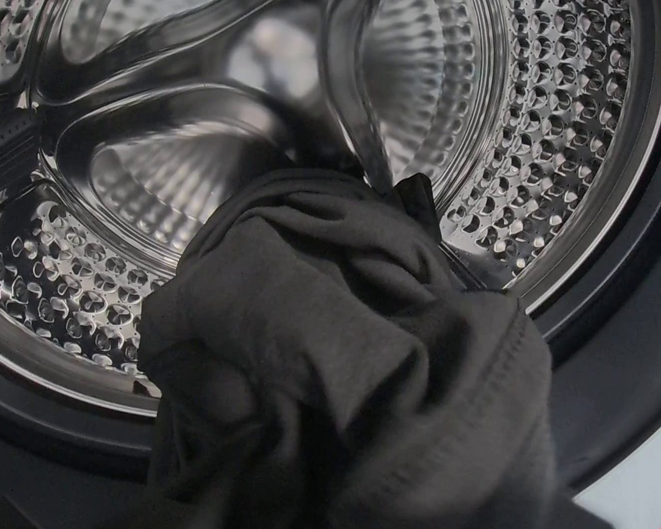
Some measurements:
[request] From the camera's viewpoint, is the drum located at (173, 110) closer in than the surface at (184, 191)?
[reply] Yes
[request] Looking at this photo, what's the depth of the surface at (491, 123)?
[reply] 0.250 metres
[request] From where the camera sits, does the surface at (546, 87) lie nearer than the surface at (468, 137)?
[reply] Yes
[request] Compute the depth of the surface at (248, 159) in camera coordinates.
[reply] 0.245 metres
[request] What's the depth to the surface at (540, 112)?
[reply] 0.191 metres
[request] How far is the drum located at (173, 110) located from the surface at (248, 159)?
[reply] 0.086 metres
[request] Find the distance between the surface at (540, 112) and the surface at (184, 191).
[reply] 0.379 metres
